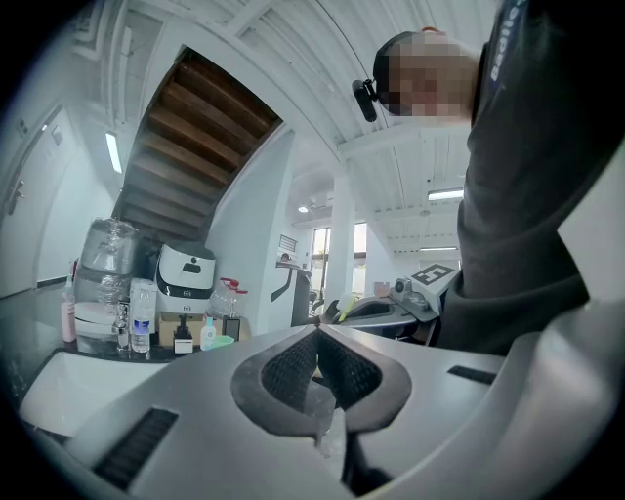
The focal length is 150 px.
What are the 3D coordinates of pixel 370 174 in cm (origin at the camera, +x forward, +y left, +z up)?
(211.2, -90.7, 121.9)

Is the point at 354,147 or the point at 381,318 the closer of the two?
the point at 381,318

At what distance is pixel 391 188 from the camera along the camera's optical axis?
234.6 centimetres

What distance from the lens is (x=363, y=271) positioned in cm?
563.3

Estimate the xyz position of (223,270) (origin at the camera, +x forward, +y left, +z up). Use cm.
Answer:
(137.3, 93.0, -20.0)

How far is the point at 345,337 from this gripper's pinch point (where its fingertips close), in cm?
2.7

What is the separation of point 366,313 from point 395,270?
6.021 metres

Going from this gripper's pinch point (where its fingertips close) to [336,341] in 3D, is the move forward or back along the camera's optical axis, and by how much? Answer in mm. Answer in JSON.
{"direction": "back", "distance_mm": 28}

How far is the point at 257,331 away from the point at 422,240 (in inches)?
203.45

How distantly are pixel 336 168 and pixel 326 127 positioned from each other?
527 millimetres

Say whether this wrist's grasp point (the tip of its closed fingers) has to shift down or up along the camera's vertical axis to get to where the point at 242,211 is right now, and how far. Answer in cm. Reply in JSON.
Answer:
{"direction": "up", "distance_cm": 46.8}

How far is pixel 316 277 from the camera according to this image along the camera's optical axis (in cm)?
405.5

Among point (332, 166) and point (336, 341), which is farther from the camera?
point (332, 166)

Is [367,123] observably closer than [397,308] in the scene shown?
No

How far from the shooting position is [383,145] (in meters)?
1.361

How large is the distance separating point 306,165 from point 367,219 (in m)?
1.652

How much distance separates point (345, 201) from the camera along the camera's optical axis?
1759 millimetres

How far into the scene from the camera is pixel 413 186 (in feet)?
6.939

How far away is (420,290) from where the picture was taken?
17.3 centimetres

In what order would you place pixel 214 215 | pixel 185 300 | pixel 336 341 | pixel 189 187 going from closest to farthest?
pixel 336 341 < pixel 185 300 < pixel 189 187 < pixel 214 215

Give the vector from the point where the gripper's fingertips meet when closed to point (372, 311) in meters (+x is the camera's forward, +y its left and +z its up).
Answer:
(0.096, -0.081, -0.038)

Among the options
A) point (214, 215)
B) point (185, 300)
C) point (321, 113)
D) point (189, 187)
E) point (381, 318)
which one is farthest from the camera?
point (214, 215)

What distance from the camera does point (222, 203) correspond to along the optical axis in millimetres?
1909

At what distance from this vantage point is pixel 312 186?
2609 mm

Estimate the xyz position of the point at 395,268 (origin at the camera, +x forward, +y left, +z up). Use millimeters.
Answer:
(5313, -3218, -684)

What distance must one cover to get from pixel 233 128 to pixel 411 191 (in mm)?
2828

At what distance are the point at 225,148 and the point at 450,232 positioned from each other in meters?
5.432
